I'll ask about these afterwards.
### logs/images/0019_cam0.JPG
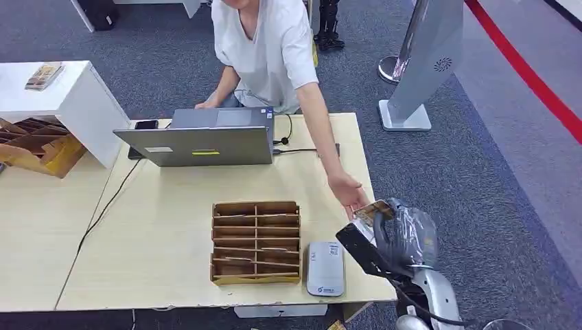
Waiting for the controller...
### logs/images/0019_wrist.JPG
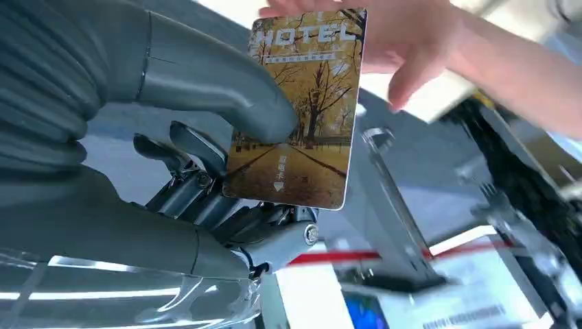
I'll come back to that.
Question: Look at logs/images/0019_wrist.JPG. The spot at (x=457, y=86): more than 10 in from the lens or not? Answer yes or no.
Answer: Yes

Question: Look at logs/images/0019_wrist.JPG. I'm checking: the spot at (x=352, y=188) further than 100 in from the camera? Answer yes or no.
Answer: No

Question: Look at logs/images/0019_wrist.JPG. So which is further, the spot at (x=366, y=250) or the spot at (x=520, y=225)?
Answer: Seen from the camera, of the spot at (x=366, y=250) and the spot at (x=520, y=225) the further one is the spot at (x=520, y=225).

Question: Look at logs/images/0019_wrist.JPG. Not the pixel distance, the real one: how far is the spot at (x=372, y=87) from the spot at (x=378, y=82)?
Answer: Straight-line distance, the spot at (x=372, y=87) to the spot at (x=378, y=82): 0.4 in.

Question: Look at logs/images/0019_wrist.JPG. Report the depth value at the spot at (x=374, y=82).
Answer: Along the camera's viewing axis, the spot at (x=374, y=82) is 17.0 in out.

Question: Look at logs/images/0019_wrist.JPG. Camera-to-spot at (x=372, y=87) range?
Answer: The distance from the camera to the spot at (x=372, y=87) comes out to 17.3 in.

